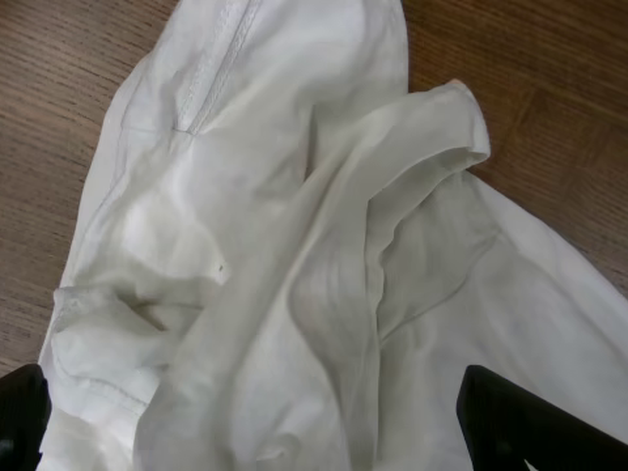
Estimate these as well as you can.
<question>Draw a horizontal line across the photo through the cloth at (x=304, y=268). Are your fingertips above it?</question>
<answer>no</answer>
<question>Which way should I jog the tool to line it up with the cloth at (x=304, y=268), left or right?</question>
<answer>right</answer>
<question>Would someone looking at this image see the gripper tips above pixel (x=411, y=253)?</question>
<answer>no</answer>
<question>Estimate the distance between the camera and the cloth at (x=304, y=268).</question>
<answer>0.157 m</answer>
